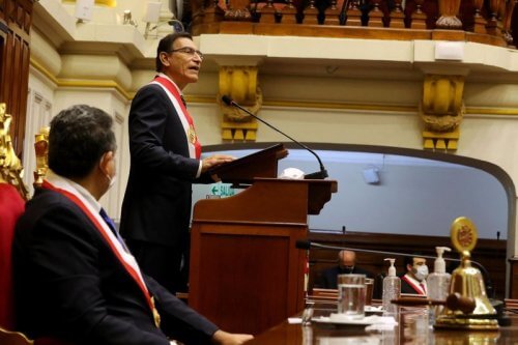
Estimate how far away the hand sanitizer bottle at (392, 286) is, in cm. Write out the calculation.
Edge pixels: (392, 258), (390, 315)
Actual span ≈ 19.8 cm
Apparent span = √((392 - 390)² + (315 - 258)²) = 57 px
Focal length ≈ 1960 px
Distance = focal length · actual span / apparent span = 1960 · 19.8 / 57 = 680.8 cm
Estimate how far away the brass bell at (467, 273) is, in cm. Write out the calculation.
Edge pixels: (466, 217), (462, 329)
Actual span ≈ 28.3 cm
Apparent span = √((466 - 462)² + (329 - 217)²) = 112 px
Distance = focal length · actual span / apparent span = 1960 · 28.3 / 112 = 495.2 cm
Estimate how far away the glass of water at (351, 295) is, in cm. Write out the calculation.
Edge pixels: (351, 273), (351, 315)
Actual span ≈ 10.2 cm
Apparent span = 315 - 273 = 42 px
Distance = focal length · actual span / apparent span = 1960 · 10.2 / 42 = 476.0 cm
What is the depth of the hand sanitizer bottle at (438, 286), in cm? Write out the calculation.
Edge pixels: (436, 246), (434, 324)
Actual span ≈ 21.5 cm
Apparent span = √((436 - 434)² + (324 - 246)²) = 78 px
Distance = focal length · actual span / apparent span = 1960 · 21.5 / 78 = 540.3 cm
